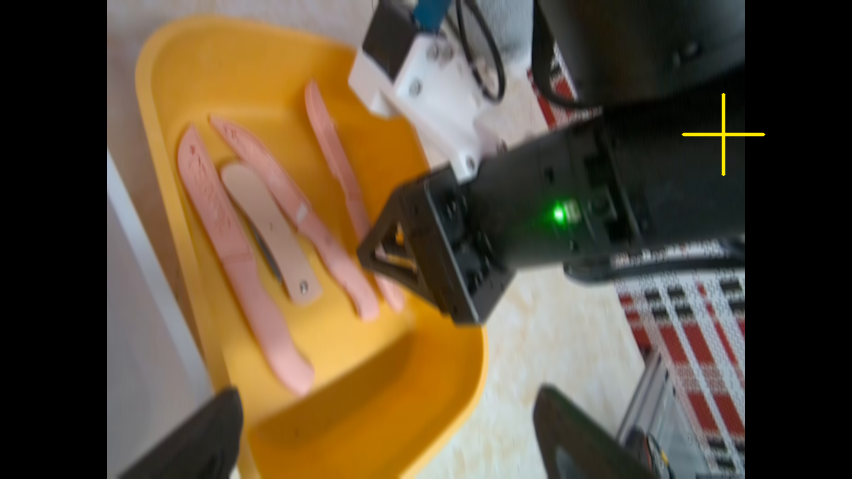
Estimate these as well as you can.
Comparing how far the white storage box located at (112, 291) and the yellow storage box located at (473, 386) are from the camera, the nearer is the white storage box.
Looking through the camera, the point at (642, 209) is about 0.113 m away.
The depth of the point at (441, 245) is 0.138 m.
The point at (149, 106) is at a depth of 0.112 m.
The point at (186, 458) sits 0.064 m from the camera.
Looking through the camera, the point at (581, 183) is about 0.121 m away.
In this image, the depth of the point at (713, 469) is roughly 0.620 m.
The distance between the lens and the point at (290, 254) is 0.197 m.
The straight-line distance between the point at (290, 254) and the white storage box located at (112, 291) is 0.092 m.
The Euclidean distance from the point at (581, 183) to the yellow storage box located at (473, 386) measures 0.138 m.
